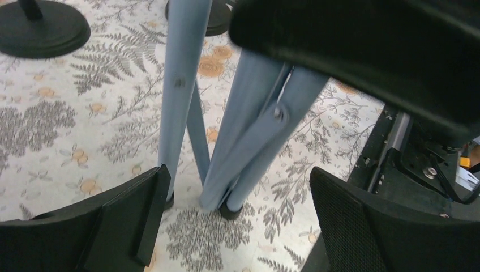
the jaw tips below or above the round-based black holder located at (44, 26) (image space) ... below
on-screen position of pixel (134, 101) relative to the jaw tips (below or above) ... above
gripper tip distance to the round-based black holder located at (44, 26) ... 32.7 cm
